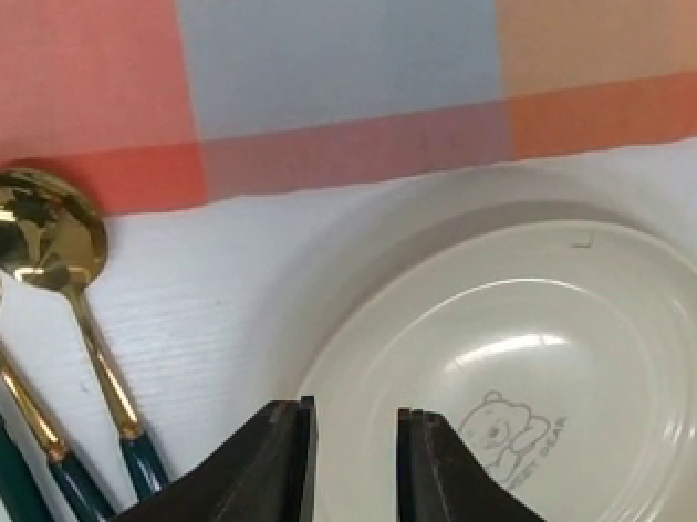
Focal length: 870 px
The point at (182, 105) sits 27.5cm from the camera.
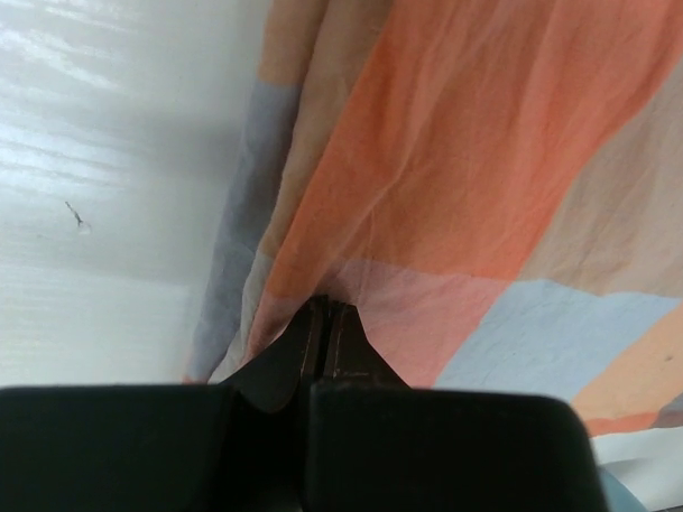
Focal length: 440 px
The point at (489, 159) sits 12.6cm from the camera.
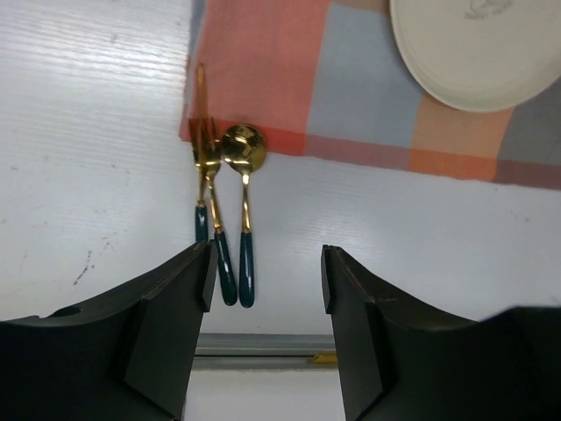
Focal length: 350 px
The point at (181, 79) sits 27.6cm from the camera.
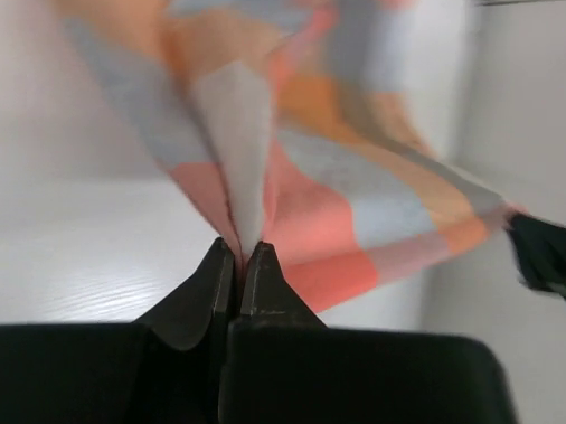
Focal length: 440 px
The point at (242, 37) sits 36.1cm from the camera.
